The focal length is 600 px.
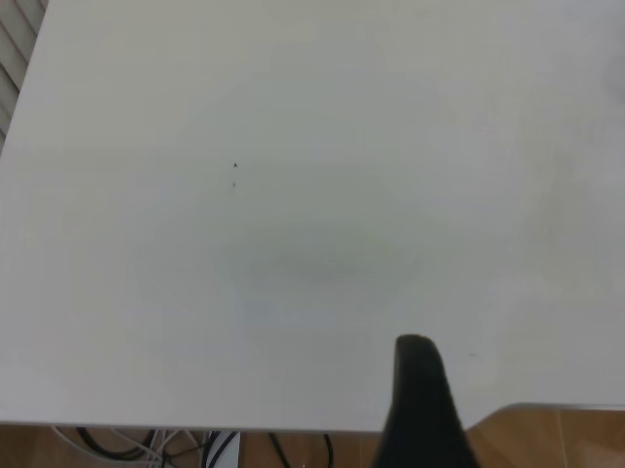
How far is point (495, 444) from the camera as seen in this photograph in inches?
52.87

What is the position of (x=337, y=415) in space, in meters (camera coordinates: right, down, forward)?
(0.014, 0.137, 0.469)

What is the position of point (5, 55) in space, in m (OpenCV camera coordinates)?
(-0.322, -0.192, 0.619)

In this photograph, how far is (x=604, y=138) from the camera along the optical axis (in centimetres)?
56.9

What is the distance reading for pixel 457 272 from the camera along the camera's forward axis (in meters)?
0.516

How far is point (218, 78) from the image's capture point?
24.02 inches

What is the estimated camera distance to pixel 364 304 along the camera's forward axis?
0.506m

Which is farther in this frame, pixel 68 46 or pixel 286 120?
pixel 68 46

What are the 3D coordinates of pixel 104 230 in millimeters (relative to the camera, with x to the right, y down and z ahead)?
(-193, -10, 540)

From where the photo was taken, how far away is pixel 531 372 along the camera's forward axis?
48.0 cm

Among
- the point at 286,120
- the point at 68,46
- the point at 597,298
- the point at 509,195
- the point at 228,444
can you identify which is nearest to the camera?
the point at 597,298

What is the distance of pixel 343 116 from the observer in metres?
0.587

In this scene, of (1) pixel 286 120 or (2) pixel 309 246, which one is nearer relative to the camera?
(2) pixel 309 246

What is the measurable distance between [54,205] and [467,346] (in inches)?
15.25

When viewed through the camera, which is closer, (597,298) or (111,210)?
(597,298)

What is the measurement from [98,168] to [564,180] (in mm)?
433

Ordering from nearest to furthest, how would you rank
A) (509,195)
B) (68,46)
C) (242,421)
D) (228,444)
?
1. (242,421)
2. (509,195)
3. (68,46)
4. (228,444)

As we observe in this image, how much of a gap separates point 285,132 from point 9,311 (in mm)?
292

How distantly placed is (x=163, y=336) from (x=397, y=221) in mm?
226

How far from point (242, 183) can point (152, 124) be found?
0.114 m

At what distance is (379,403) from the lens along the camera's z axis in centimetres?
10.2

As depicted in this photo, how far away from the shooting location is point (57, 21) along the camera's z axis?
647 mm

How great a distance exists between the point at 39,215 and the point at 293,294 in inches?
9.64
